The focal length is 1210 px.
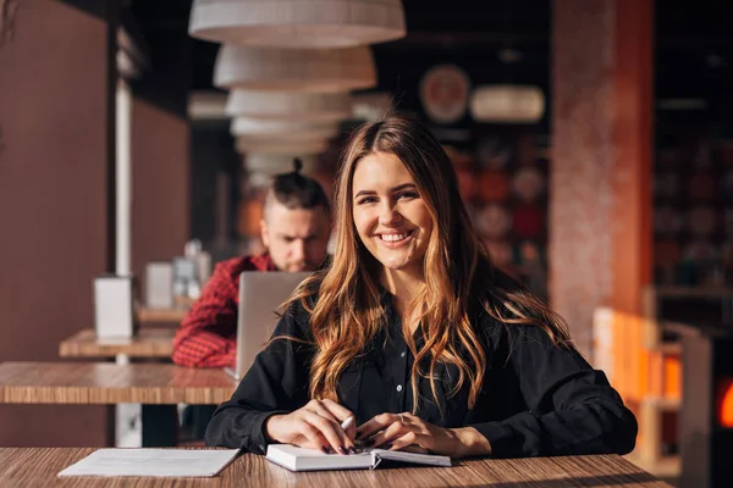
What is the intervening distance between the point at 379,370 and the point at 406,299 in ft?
0.63

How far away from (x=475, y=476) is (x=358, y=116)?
53.4ft

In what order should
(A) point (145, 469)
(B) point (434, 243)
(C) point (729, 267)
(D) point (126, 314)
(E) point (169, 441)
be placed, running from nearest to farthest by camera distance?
(A) point (145, 469) → (B) point (434, 243) → (E) point (169, 441) → (D) point (126, 314) → (C) point (729, 267)

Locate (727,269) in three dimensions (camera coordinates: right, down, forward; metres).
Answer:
(4.36, 0.30, 14.61)

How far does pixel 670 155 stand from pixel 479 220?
4.31 metres

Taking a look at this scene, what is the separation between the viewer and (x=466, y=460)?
2.38m

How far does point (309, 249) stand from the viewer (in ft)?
13.9

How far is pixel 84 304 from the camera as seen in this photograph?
18.1 feet

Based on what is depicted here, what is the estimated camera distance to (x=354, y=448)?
7.57ft

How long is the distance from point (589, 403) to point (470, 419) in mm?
269

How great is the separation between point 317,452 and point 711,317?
7.66m

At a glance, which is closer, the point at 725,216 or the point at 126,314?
the point at 126,314

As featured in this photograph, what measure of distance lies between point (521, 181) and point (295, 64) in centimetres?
1550

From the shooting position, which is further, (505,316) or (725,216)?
(725,216)

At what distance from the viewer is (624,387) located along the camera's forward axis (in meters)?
8.67

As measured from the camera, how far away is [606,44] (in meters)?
8.82

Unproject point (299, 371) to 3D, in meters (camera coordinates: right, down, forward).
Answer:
(-0.15, 0.28, 2.68)

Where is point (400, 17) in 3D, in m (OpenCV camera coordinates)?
(0.10, -0.71, 3.78)

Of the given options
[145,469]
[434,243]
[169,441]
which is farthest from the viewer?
[169,441]

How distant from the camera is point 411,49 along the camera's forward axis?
1614 centimetres

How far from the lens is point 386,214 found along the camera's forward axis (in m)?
2.61

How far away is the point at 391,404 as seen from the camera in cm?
263

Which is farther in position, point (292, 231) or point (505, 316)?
point (292, 231)
